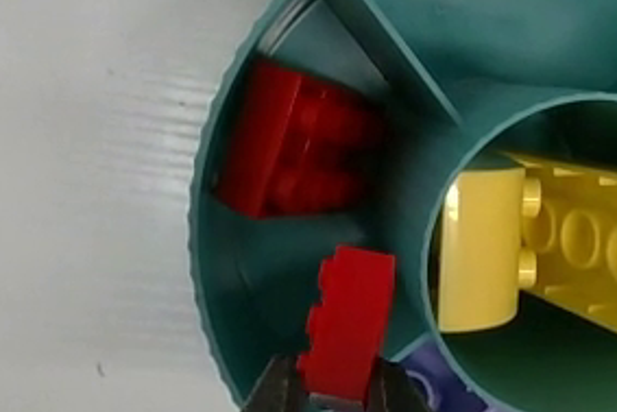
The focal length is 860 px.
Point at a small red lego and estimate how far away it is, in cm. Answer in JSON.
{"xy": [304, 129], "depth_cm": 18.3}
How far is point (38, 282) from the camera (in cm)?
26.7
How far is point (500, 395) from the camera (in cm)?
15.9
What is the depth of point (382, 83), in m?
0.233
